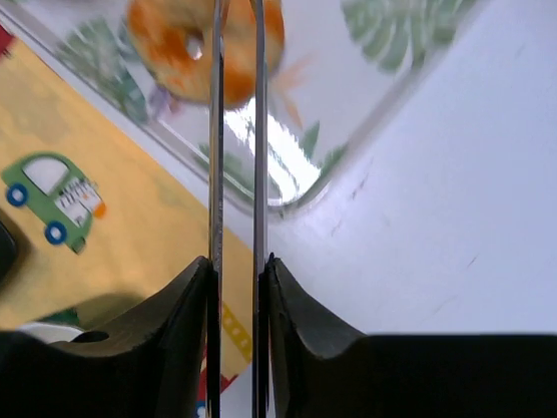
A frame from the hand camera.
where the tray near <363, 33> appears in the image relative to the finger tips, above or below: Above.
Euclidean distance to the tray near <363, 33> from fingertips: 23.2 cm.
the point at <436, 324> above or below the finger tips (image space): Below.
